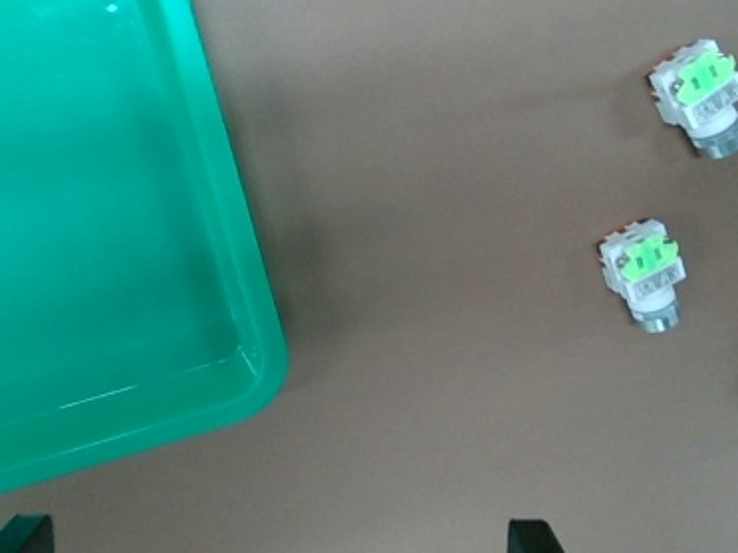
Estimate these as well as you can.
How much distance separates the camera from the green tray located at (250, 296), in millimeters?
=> Around 399 millimeters.
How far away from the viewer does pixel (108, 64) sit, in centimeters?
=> Around 37.1 centimeters.
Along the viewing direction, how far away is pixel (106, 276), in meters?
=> Around 0.407 meters.
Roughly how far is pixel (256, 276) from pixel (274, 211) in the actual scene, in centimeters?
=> Around 4.2 centimeters.
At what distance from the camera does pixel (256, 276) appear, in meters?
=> Around 0.396 meters.
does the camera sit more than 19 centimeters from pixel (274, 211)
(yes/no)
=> Yes.
